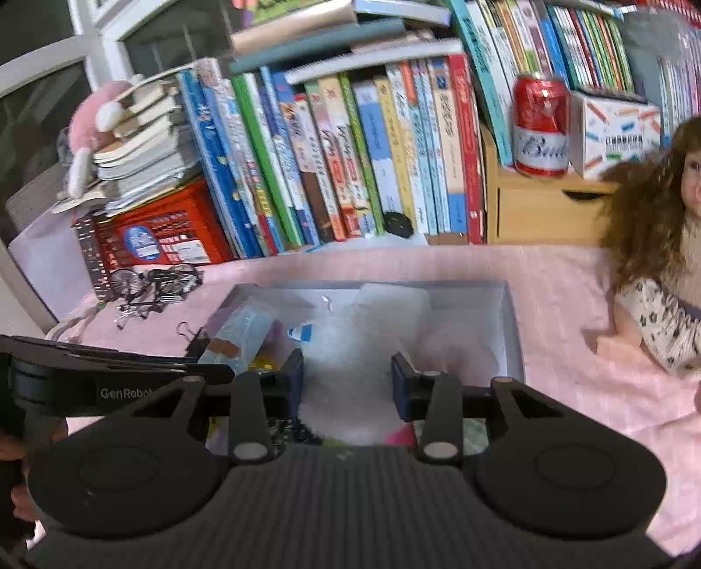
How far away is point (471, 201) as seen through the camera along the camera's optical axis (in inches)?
13.91

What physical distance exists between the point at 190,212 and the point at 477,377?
0.41 metres

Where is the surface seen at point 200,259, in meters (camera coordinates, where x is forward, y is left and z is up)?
(0.485, 0.233, 0.031)

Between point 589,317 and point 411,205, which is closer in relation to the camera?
point 589,317

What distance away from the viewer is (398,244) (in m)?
0.43

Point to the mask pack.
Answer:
(243, 333)

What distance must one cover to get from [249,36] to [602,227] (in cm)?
49.5

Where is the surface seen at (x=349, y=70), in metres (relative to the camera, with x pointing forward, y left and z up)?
(0.325, -0.004, 0.243)

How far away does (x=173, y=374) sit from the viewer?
0.13 m

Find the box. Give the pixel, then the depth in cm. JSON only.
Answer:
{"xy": [511, 324], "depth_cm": 24.7}

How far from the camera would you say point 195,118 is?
0.35 m

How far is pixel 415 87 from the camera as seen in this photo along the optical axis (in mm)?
316

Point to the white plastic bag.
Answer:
(355, 350)

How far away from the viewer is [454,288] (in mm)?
294

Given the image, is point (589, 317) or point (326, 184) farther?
point (326, 184)

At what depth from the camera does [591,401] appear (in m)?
0.19

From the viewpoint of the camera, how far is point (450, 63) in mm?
269

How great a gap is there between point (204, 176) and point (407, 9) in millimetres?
337

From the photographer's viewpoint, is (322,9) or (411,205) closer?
(322,9)

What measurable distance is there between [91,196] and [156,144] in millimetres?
170
